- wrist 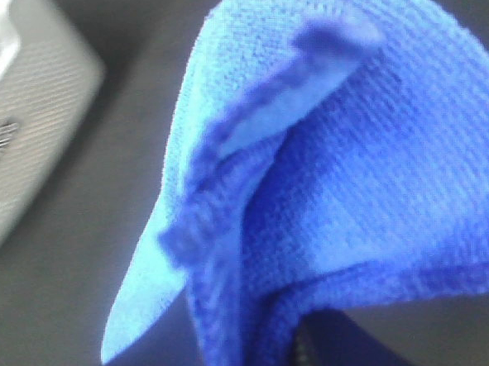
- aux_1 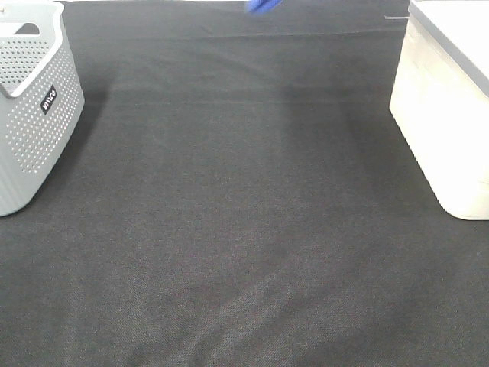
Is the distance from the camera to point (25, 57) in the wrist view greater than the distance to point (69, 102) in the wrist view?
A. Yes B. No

B.

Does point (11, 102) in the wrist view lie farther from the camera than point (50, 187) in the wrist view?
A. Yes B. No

B.

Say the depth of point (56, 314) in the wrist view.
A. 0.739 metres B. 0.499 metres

B.

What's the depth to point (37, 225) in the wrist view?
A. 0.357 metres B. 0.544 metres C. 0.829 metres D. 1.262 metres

B.

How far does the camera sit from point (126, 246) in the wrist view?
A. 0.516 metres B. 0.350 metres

A.

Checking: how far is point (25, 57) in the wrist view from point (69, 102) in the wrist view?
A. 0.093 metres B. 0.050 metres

A.

